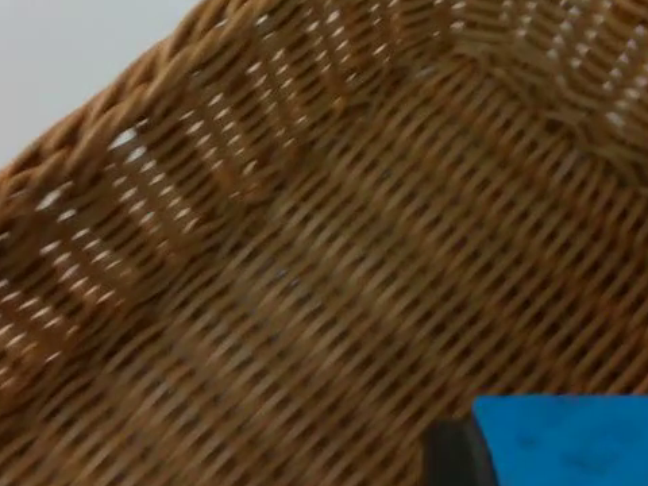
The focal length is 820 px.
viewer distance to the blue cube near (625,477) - 10.3 centimeters
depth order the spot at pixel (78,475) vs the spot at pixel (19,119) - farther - the spot at pixel (19,119)
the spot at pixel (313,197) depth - 26.8 centimeters
